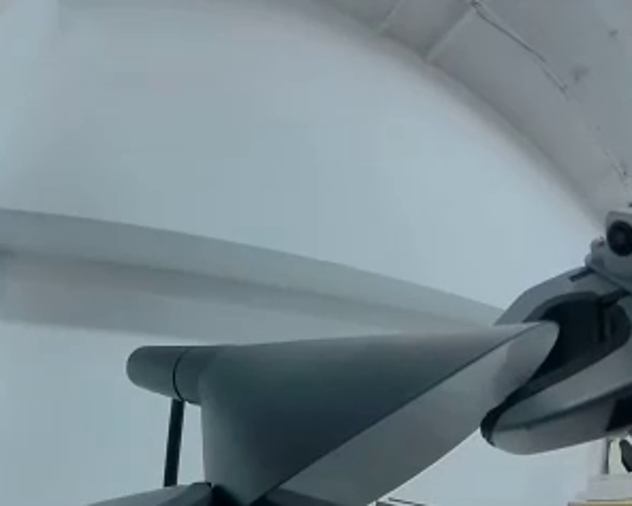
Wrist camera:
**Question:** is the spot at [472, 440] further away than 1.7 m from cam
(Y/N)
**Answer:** N.

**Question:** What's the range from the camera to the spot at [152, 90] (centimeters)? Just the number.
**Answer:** 67

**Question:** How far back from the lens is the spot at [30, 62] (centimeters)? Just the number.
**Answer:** 52

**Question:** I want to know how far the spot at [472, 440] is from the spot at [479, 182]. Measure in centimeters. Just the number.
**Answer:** 96

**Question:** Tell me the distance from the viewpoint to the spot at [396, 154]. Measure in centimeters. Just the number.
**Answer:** 105

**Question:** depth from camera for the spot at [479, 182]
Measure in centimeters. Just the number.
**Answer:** 135

